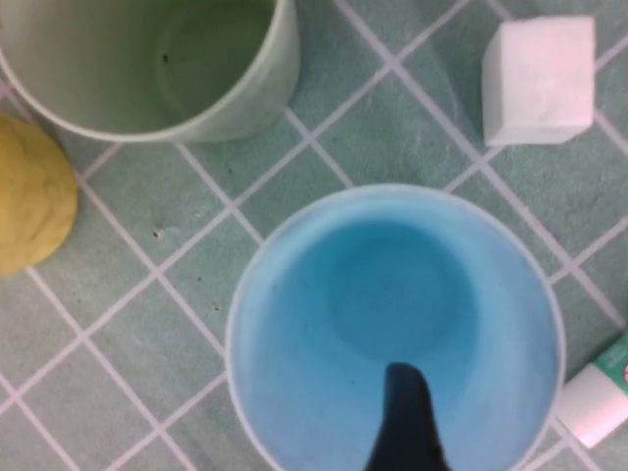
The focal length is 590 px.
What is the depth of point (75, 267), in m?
0.242
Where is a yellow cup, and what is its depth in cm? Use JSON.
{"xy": [29, 191], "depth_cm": 19.5}
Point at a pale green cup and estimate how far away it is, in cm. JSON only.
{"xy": [148, 59], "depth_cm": 23.1}
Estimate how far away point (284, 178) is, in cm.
23.1
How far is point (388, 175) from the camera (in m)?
0.226
